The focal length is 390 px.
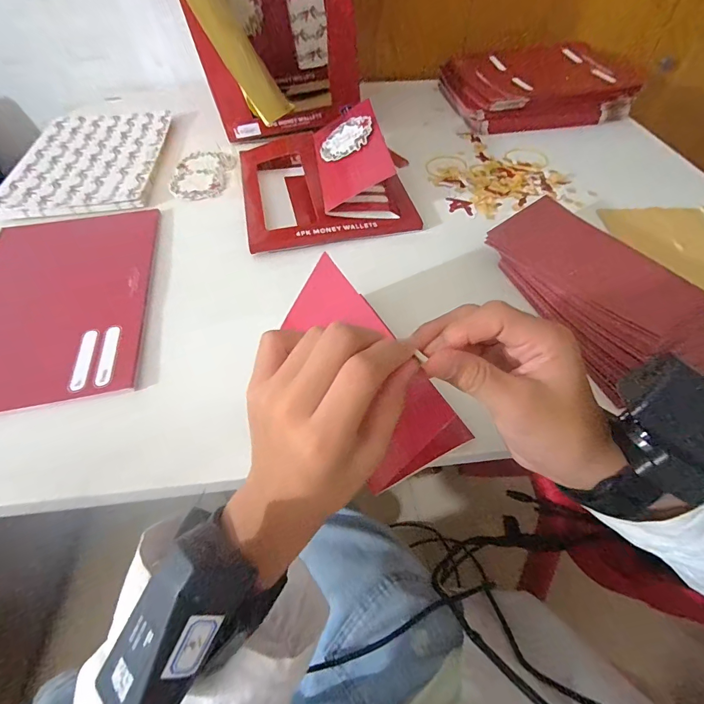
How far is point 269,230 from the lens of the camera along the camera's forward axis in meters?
0.427

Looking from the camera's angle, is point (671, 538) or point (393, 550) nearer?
point (671, 538)

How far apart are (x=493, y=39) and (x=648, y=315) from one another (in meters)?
0.717

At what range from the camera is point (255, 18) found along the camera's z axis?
0.602m

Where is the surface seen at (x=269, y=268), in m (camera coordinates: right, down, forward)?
(-0.087, -0.087, 0.405)

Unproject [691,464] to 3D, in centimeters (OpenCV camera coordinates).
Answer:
(14.9, 4.9, 16.9)

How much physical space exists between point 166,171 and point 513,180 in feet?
1.523

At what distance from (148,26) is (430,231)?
62.5 centimetres

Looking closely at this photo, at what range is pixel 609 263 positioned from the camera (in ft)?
1.154

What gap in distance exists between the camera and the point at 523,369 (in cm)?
19.2

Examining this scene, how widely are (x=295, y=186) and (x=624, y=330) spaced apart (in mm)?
401

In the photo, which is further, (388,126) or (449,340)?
(388,126)

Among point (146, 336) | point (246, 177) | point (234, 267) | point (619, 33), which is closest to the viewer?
point (146, 336)

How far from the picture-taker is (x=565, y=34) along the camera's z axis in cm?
74.9

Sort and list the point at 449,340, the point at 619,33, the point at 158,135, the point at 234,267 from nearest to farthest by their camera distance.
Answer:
the point at 449,340 → the point at 234,267 → the point at 158,135 → the point at 619,33

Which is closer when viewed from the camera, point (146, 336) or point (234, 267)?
point (146, 336)

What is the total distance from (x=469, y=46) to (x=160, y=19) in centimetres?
55.8

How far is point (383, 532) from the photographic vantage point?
422 millimetres

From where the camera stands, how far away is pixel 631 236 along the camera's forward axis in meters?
0.438

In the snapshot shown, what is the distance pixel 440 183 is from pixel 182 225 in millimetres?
327

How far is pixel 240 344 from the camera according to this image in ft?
1.195

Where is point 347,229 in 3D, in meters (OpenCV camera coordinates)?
(-0.005, -0.136, 0.426)

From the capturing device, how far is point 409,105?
26.61 inches
